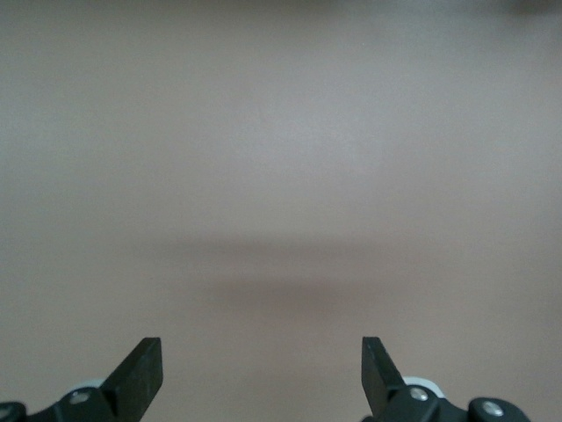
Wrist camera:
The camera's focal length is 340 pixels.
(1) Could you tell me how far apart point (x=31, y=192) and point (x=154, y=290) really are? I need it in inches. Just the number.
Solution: 10.2
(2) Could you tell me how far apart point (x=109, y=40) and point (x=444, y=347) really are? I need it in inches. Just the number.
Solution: 29.0
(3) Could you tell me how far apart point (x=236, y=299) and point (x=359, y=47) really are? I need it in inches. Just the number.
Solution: 17.5
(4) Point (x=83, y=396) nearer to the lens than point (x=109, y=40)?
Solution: yes
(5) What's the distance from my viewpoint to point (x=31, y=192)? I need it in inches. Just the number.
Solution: 21.9
